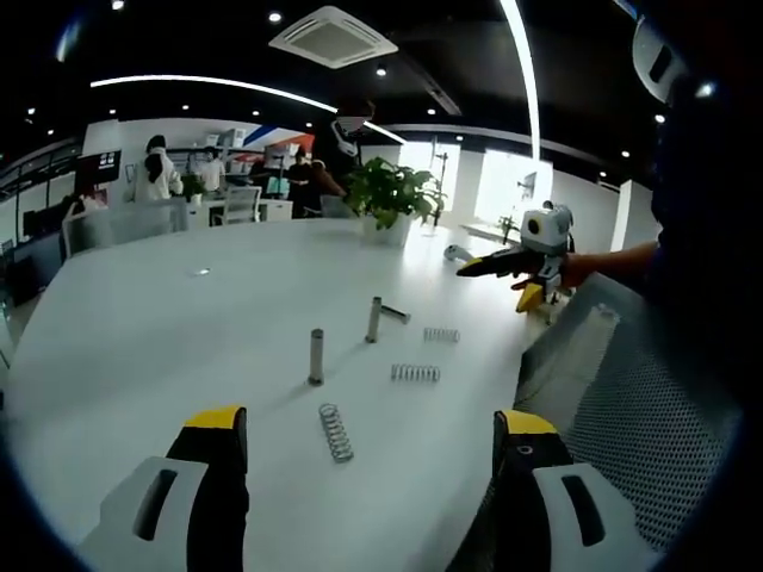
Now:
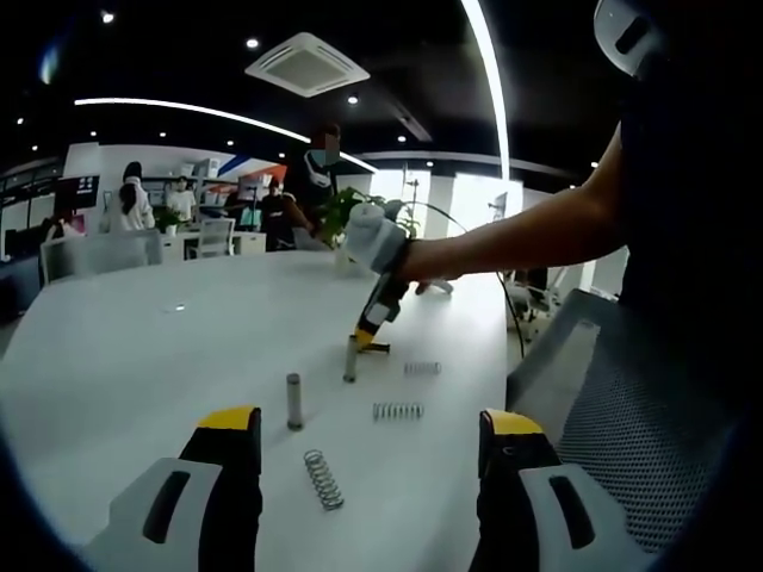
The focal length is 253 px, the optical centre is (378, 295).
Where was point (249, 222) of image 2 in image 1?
[276, 190]
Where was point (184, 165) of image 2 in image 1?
[208, 135]
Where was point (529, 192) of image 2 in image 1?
[559, 174]
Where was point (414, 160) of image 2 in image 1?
[443, 133]
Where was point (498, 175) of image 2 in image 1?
[529, 154]
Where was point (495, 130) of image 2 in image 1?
[526, 109]
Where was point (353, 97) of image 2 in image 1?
[381, 69]
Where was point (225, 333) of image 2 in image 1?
[250, 293]
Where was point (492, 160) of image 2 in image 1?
[523, 138]
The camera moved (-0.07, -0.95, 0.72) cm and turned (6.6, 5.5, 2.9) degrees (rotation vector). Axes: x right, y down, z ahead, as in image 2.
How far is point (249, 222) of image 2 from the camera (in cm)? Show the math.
Same point in image 1: (276, 190)
Lens distortion: too large to triangulate
Depth ~ 346.6 cm
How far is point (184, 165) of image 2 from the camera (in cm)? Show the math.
Same point in image 1: (208, 135)
Lens distortion: too large to triangulate
Depth ~ 341.5 cm
